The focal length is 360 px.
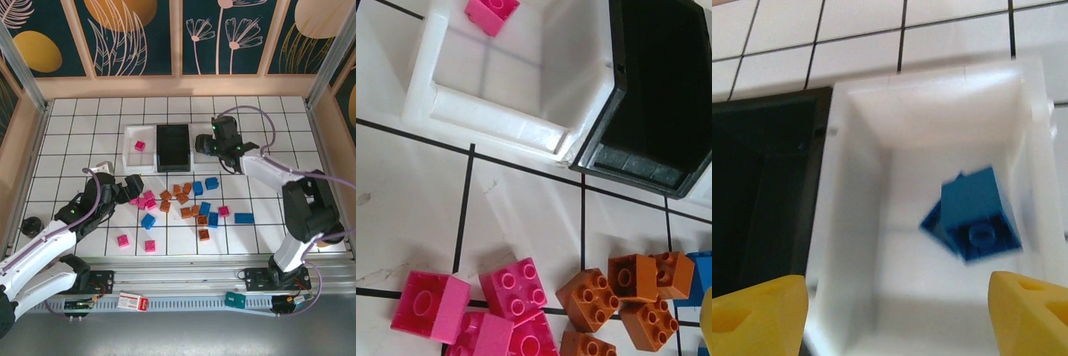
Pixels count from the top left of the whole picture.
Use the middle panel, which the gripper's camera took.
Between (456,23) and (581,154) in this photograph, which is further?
(456,23)

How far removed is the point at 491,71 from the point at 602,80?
3.78 inches

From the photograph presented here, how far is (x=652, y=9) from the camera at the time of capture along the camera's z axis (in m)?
0.329

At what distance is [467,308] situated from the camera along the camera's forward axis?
218 mm

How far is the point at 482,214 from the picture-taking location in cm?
24.3

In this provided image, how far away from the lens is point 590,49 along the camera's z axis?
0.819 ft

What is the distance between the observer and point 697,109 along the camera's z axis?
309mm

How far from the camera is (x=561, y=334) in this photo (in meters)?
0.244

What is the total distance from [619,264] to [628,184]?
0.210ft

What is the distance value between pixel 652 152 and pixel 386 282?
0.848ft

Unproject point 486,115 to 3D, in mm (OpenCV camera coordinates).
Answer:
(-29, -39, 219)

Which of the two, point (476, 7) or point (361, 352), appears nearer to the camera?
point (361, 352)

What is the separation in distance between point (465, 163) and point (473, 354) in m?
0.122

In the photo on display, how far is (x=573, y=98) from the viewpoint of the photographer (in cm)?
25.2

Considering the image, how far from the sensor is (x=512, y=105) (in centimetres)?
28.3

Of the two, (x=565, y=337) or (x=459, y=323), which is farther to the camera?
(x=565, y=337)

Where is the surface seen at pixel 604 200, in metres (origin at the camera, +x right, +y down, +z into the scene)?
(0.060, 0.019, 0.305)
